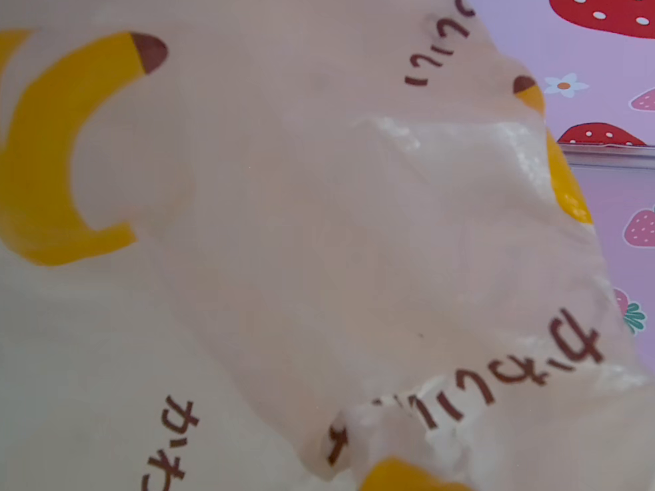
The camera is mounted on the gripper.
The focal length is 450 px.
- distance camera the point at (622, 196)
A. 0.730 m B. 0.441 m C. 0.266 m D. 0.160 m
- A. 0.730 m
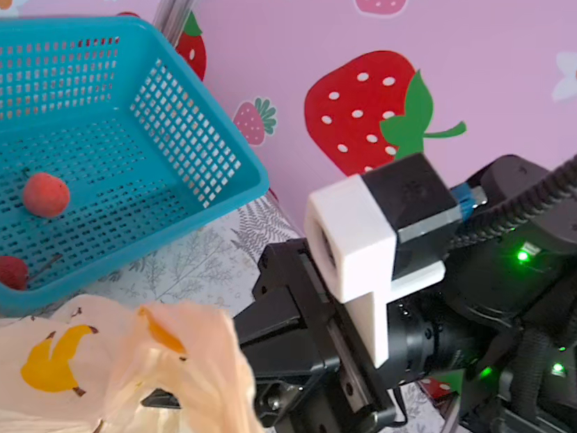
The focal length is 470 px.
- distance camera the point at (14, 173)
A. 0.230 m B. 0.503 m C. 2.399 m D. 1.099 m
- B. 0.503 m
